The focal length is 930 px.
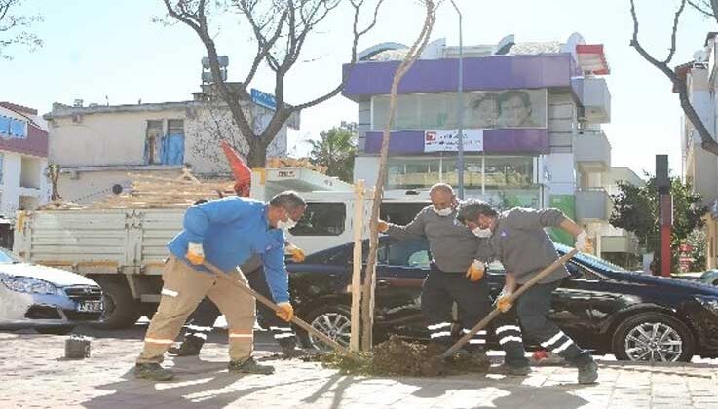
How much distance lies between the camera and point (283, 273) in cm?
773

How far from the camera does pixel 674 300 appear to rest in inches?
348

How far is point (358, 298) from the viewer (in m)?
8.35

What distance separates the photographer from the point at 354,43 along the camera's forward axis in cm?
2388

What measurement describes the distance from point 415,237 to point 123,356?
2.98 meters

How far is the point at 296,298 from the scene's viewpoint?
10.3 metres

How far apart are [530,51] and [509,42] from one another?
1335 mm

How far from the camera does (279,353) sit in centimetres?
928

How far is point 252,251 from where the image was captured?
24.2 ft

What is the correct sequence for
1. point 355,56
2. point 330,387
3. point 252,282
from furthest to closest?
point 355,56 > point 252,282 > point 330,387

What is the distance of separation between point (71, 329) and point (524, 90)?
93.1 feet

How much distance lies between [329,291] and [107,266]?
4826 millimetres

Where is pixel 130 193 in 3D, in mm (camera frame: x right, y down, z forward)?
(-3706, -181, 15133)

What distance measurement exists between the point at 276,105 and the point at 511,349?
16456 millimetres

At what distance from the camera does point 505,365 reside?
789cm

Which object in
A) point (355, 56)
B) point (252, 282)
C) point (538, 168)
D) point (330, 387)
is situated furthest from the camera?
point (538, 168)

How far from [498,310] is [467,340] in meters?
0.43

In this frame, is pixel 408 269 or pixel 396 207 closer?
pixel 408 269

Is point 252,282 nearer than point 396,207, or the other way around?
point 252,282

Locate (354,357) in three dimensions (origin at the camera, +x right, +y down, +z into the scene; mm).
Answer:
(-40, 1270, 7734)

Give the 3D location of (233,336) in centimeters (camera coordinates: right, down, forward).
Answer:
(-103, 108, 764)

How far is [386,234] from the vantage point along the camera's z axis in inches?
355

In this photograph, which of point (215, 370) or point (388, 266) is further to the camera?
point (388, 266)
